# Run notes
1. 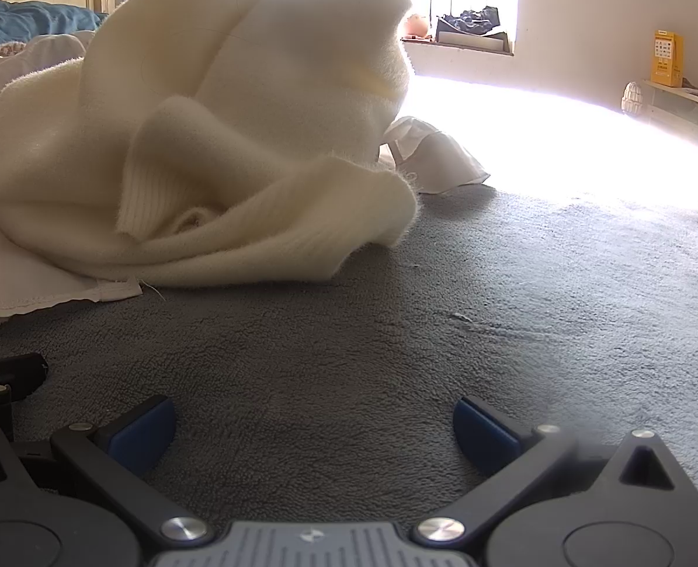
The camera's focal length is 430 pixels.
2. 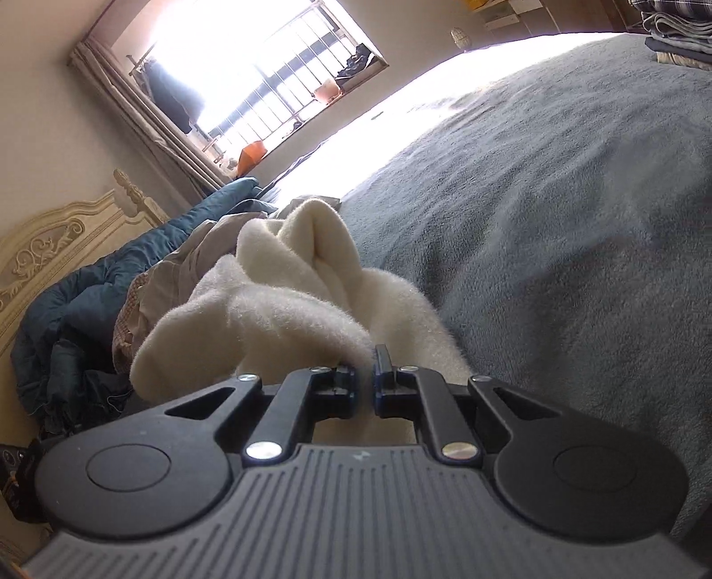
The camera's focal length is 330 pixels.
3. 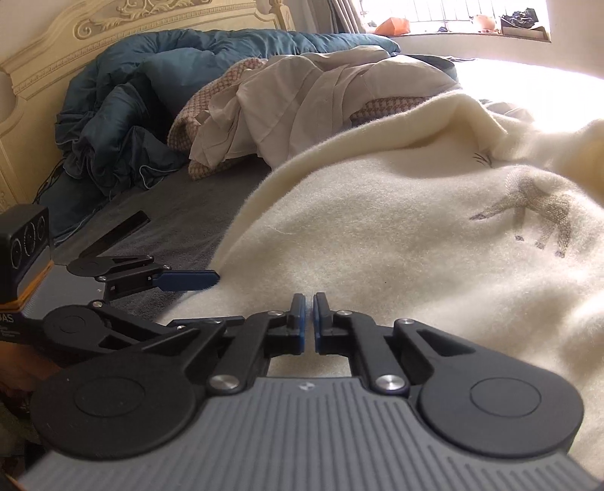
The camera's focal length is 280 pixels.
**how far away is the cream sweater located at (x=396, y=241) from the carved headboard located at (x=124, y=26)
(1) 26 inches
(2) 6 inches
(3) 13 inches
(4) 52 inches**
4

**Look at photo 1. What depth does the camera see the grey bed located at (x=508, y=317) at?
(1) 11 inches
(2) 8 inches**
2

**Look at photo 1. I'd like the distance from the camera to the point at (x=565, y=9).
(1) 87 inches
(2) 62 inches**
2

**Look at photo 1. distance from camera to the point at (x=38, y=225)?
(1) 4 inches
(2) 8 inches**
2

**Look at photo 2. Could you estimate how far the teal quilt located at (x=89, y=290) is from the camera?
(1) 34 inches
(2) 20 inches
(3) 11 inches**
1

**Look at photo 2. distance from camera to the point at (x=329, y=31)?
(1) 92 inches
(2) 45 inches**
1

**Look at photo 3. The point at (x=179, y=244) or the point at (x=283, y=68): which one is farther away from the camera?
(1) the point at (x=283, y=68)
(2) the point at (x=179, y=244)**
1

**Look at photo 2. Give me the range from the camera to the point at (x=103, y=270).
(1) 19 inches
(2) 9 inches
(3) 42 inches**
3

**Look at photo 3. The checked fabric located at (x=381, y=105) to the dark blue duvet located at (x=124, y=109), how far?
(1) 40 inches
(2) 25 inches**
2

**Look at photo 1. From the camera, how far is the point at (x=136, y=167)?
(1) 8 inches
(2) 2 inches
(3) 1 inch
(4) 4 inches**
1

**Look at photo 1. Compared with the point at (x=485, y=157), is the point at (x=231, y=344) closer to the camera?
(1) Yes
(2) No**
1

